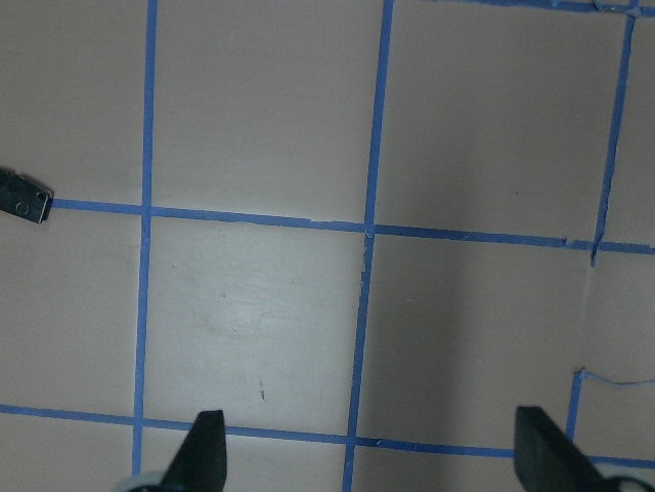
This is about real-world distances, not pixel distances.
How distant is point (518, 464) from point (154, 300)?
0.454 m

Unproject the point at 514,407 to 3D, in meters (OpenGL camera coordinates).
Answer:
(0.204, -0.177, -0.526)

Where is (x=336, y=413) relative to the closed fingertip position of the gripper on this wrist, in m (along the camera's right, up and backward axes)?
(-0.006, -0.128, -0.371)

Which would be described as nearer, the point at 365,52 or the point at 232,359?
the point at 365,52

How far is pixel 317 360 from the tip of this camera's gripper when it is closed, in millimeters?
372

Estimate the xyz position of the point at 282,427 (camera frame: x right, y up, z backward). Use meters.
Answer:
(-0.053, -0.203, -0.535)

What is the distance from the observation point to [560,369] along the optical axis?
0.520m

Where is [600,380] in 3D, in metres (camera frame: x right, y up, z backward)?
(0.296, -0.146, -0.520)

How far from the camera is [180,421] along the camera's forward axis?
0.537 meters

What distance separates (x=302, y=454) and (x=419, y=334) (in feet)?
0.624

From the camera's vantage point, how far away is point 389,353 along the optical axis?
52.2 centimetres

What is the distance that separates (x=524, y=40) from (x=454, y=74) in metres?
0.077

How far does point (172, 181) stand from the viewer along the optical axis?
19.94 inches

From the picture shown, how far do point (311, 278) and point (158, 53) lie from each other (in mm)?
283

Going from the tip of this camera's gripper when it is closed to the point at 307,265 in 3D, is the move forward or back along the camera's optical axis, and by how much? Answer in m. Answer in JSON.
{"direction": "forward", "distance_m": 0.354}

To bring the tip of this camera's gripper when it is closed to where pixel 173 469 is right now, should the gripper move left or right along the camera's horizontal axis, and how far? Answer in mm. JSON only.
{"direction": "left", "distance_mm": 49}

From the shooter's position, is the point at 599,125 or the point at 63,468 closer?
the point at 599,125

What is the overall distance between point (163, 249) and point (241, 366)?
15.4 centimetres

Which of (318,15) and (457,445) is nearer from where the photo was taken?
(318,15)

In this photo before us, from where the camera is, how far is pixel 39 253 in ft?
1.699

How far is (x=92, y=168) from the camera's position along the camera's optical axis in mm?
506

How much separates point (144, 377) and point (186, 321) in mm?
82

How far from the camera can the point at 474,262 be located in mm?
509

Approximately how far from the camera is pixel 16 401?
538 millimetres

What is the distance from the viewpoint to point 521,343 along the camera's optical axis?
518 millimetres
